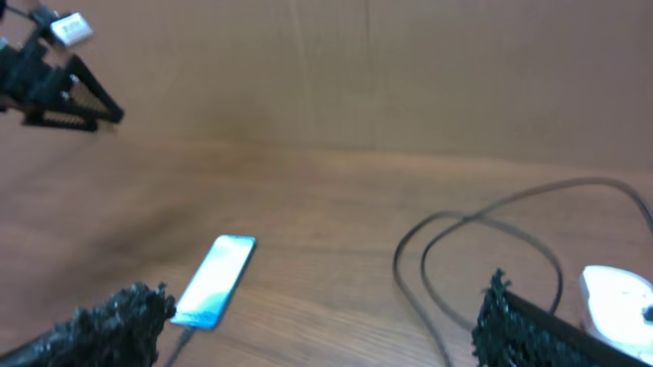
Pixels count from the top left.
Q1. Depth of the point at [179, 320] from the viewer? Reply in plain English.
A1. Seen from the camera, the point at [179, 320] lies at a depth of 0.465 metres.

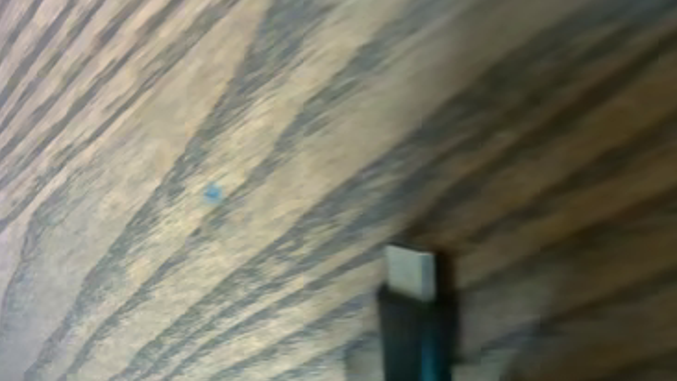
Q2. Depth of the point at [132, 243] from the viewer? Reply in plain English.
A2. Seen from the camera, the point at [132, 243] lies at a depth of 0.133 metres.

